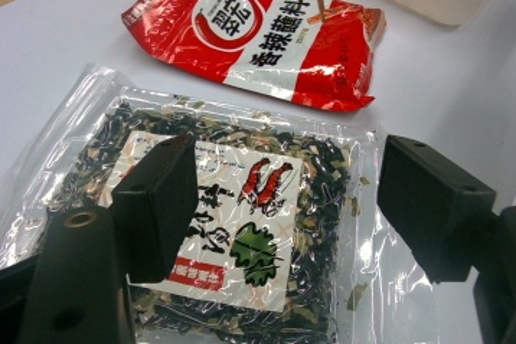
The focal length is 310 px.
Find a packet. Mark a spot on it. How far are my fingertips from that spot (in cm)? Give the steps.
Where the fingertips would meet: at (283, 157), depth ≈ 10.8 cm
Packet: at (260, 45), depth ≈ 28.0 cm
Forward = object depth - fingertip depth = 28.0 - 10.8 = 17.2 cm
Right of the fingertips ≈ -1.3 cm
Down from the fingertips ≈ -10.9 cm
Straight-line distance = √(forward² + right² + down²) = √(17.2² + (-1.3)² + (-10.9)²) = 20.4 cm
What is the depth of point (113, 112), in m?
0.226
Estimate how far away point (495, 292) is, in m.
0.066
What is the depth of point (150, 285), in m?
0.162
